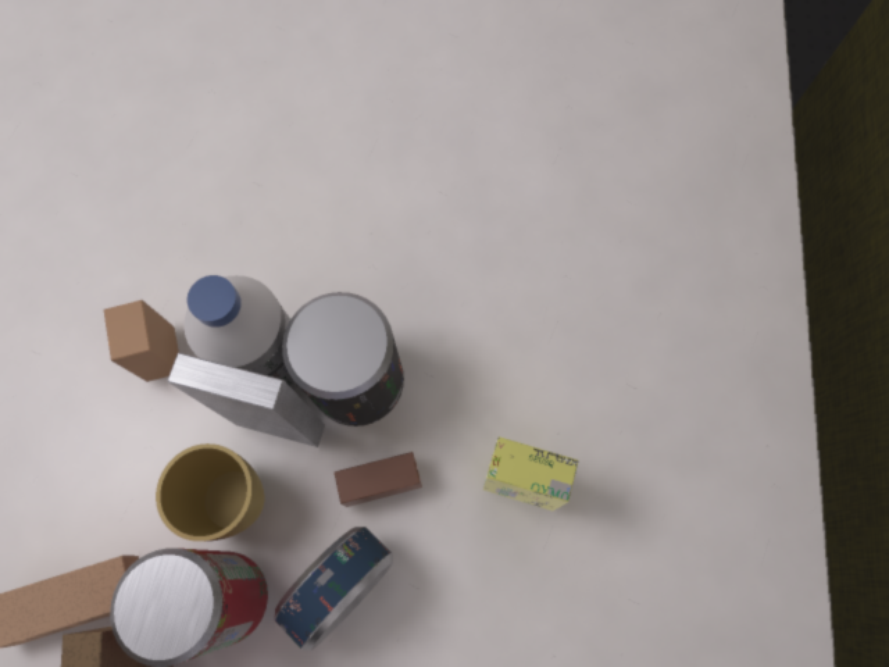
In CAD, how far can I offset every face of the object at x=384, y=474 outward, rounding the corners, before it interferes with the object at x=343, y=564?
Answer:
Around 2 cm.
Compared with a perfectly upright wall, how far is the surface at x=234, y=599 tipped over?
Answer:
Around 0 degrees.
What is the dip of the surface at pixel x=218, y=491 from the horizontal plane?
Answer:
Around 1 degree.
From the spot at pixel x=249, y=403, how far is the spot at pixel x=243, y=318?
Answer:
Around 6 cm.
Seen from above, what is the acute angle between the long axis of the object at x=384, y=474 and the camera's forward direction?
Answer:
Around 79 degrees.
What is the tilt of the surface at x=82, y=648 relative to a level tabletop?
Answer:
Around 0 degrees.
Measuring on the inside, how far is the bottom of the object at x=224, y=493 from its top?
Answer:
Around 7 cm.
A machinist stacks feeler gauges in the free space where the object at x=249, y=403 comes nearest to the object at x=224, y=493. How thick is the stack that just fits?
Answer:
Around 2 cm.
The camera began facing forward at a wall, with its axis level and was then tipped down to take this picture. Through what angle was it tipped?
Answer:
Around 73 degrees.
